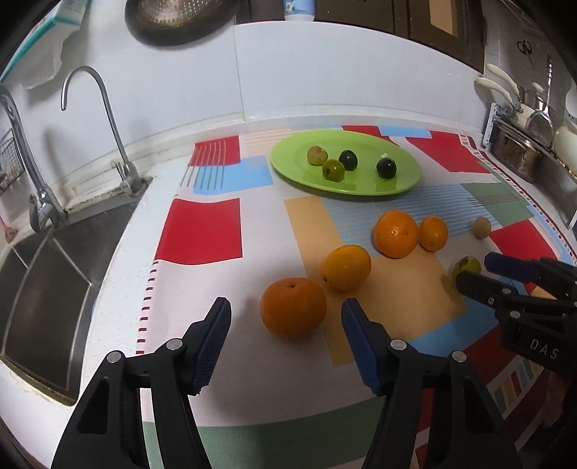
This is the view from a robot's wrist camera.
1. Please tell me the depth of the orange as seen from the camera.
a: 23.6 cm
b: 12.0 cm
b: 12.0 cm
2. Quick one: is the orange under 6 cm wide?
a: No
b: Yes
b: Yes
